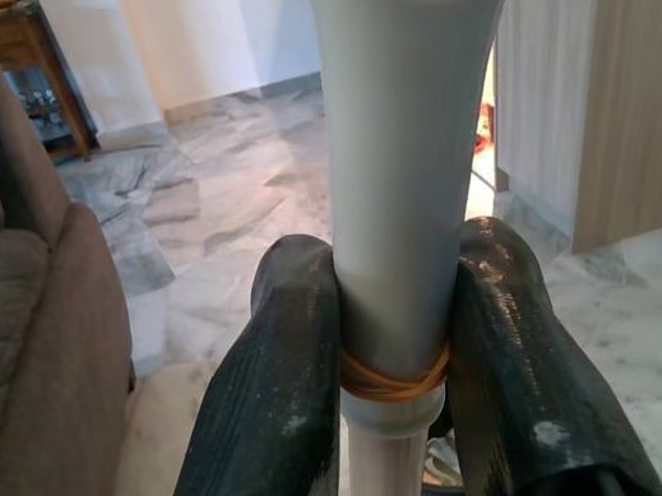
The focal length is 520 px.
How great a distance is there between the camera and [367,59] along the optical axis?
6.1cm

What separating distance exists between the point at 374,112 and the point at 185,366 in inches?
50.23

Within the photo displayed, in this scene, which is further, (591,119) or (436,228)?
(591,119)

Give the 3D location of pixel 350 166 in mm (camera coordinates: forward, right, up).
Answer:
(70, 3, 11)

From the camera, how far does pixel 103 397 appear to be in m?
0.892

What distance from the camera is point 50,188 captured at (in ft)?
3.105

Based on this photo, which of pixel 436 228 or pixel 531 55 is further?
pixel 531 55

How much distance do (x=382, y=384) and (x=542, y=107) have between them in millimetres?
1349

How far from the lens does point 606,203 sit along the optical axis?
1.253m

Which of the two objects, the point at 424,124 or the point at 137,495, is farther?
the point at 137,495

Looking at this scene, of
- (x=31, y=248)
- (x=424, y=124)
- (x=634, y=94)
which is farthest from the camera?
(x=634, y=94)

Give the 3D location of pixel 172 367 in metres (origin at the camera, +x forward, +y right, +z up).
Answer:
(1.260, -0.373, -0.284)

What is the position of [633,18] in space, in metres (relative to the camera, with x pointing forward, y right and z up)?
(1.003, 0.609, 0.463)

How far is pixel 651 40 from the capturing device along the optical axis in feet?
3.406

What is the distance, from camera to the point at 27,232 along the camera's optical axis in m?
0.873

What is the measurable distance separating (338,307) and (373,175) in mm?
22

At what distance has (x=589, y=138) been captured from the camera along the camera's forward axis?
1143mm

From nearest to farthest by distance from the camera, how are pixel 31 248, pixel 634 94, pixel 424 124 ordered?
pixel 424 124 → pixel 31 248 → pixel 634 94

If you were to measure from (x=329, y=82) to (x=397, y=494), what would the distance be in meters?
0.099

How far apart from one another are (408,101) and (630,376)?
1122 millimetres

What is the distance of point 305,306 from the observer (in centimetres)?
7.4

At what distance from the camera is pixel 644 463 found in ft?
0.204

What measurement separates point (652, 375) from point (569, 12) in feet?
2.512
